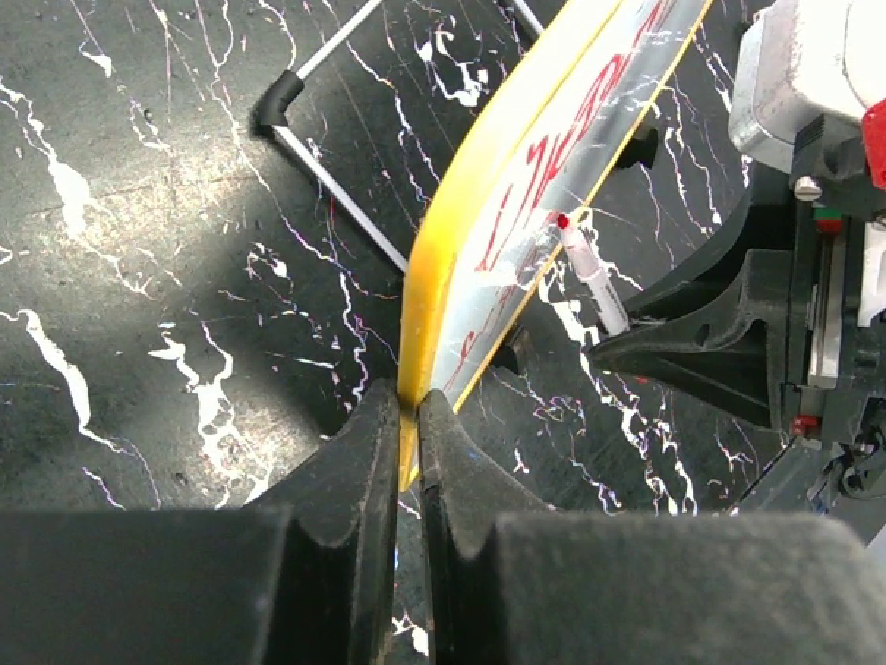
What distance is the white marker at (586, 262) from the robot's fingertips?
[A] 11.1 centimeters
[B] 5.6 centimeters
[A] 11.1 centimeters
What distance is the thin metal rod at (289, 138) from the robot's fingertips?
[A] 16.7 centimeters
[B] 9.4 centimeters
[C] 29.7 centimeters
[A] 16.7 centimeters
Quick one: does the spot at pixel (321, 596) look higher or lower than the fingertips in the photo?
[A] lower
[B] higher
[A] lower
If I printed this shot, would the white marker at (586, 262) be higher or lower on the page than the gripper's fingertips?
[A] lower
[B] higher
[B] higher
